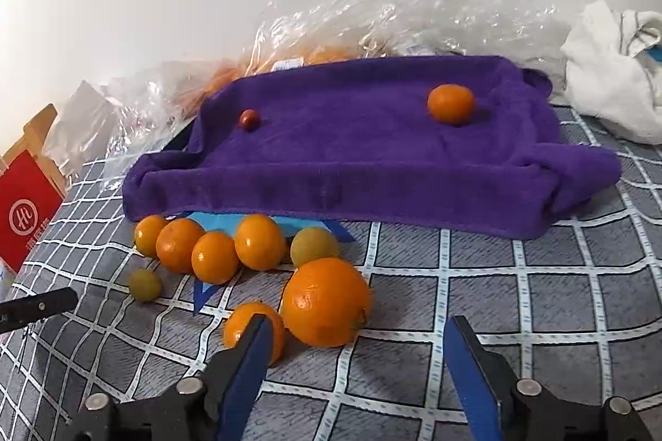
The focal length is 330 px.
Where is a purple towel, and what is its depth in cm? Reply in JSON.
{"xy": [349, 142], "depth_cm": 27.2}
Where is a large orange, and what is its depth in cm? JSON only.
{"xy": [325, 306], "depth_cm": 14.0}
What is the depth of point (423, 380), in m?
0.136
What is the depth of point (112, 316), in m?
0.193
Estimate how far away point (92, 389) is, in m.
0.149
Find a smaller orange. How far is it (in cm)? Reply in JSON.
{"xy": [452, 103], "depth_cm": 24.7}
